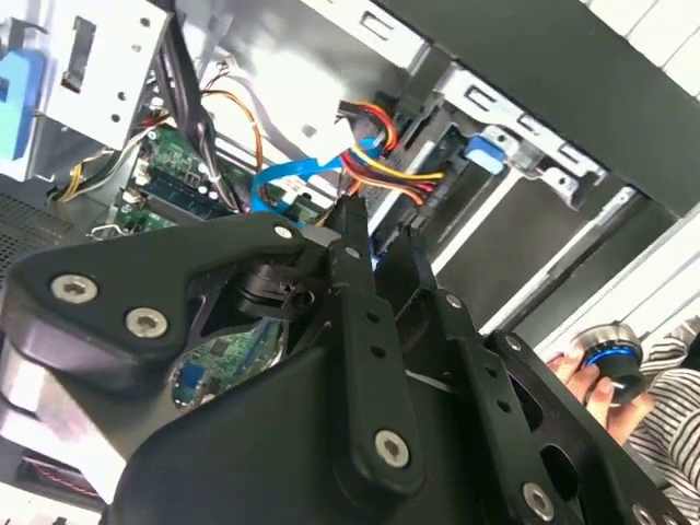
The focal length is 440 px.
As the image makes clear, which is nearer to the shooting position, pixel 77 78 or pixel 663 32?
pixel 77 78

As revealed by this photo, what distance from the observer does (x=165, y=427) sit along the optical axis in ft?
0.195

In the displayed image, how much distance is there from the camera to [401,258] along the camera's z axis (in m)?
0.143

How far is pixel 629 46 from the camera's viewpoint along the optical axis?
0.489ft

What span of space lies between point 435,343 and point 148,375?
6.6cm

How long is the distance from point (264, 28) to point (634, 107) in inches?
9.51

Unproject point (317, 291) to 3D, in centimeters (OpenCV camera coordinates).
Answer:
(-0.8, 0.8, 11.2)

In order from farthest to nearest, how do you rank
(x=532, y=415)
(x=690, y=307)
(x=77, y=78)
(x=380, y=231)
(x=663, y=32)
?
(x=690, y=307) > (x=663, y=32) > (x=380, y=231) > (x=77, y=78) > (x=532, y=415)

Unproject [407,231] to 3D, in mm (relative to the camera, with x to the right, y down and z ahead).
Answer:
(21, -10, 152)

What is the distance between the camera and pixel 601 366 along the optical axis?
1.388ft

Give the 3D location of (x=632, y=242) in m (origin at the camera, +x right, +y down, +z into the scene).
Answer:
(0.126, -0.008, 0.189)

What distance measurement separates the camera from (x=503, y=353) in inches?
4.45

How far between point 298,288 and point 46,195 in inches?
13.03

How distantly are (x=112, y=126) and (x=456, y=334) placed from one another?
16.2 centimetres

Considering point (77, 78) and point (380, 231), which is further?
point (380, 231)

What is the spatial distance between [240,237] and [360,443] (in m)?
0.056

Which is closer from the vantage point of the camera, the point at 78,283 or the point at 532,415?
the point at 78,283

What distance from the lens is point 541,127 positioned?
0.553ft

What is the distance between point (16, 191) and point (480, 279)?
0.350 meters

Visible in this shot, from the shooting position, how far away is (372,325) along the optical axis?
0.287ft

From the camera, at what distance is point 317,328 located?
97mm

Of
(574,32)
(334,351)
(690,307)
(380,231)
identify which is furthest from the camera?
(690,307)

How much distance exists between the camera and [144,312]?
69mm
